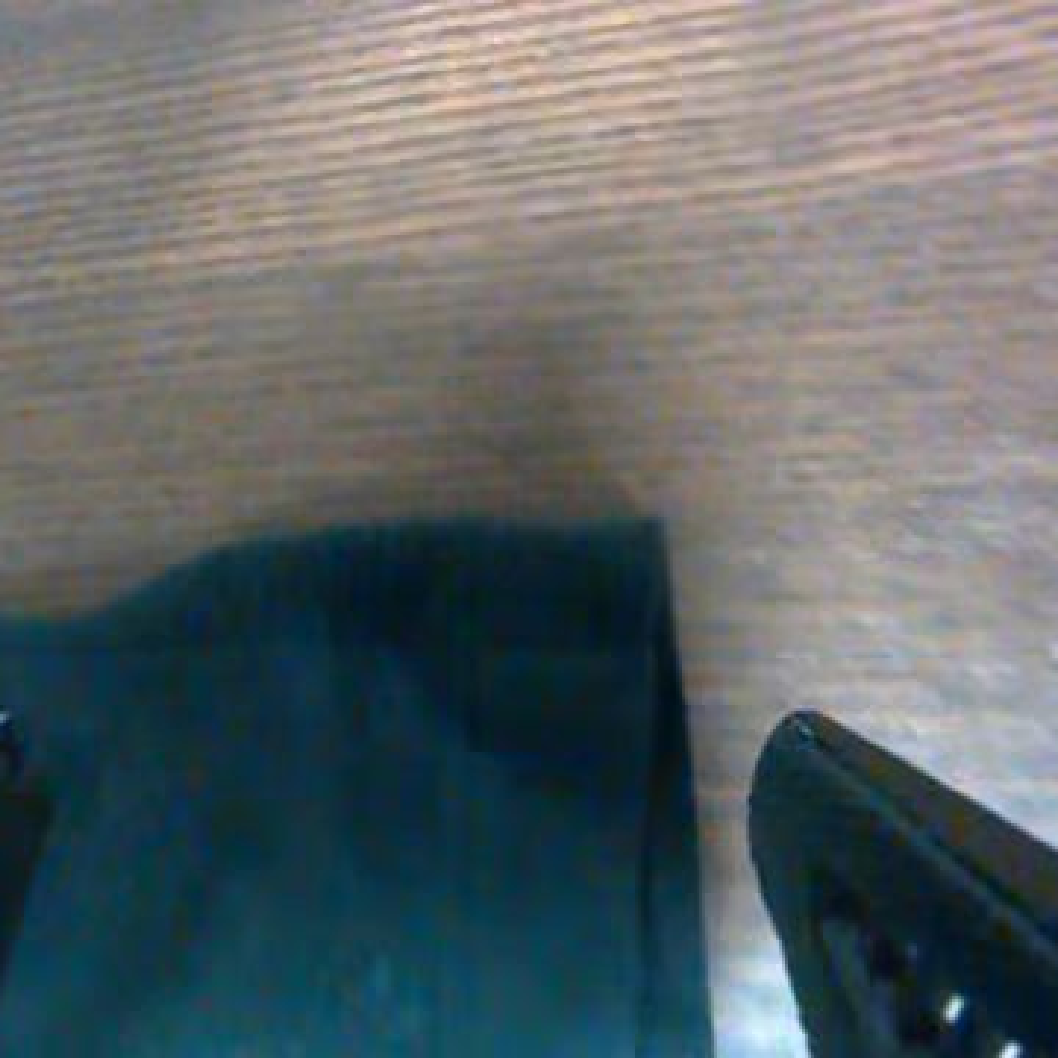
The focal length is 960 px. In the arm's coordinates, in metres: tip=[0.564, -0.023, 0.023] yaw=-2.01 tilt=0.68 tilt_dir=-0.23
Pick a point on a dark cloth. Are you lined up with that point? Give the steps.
Dark cloth: pixel (357, 730)
Where the gripper would land if lowered straight down: (425, 850)
Error right in the image ≈ -0.008 m
Error up in the image ≈ 0.015 m
Image right, in the arm's axes = (cos(yaw), sin(yaw)) = (cos(-2.01), sin(-2.01)) = (-0.425, -0.905)
Image up, in the arm's axes = (-sin(yaw), cos(yaw)) = (0.905, -0.425)
Move = error right × image right + error up × image up = -0.008 × (-0.425, -0.905) + 0.015 × (0.905, -0.425) = (0.017, 0.001) m
New position = tip + move = (0.564, -0.023) + (0.017, 0.001) = (0.581, -0.022) m
Distance to move = √(0.017² + 0.001²) = 0.017 m
Lined up (within 0.02 m)? 0.017 < 0.02, so yes
